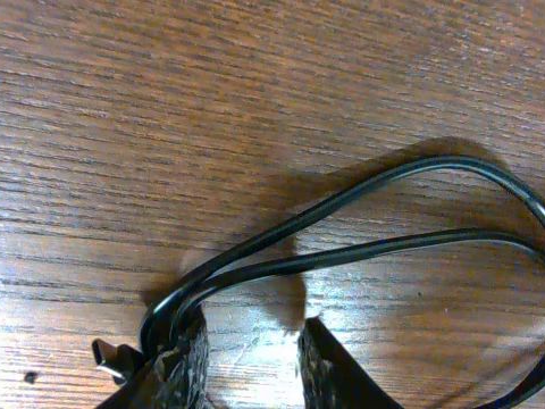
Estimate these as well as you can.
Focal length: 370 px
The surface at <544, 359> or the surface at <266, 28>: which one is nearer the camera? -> The surface at <266, 28> sits closer.
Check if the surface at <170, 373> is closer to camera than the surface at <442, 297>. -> yes
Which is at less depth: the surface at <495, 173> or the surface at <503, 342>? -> The surface at <495, 173> is nearer the lens.
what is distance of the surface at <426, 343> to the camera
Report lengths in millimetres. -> The surface at <426, 343> sits about 113 millimeters away.
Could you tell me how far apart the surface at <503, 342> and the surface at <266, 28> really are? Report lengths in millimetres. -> About 119 millimeters.
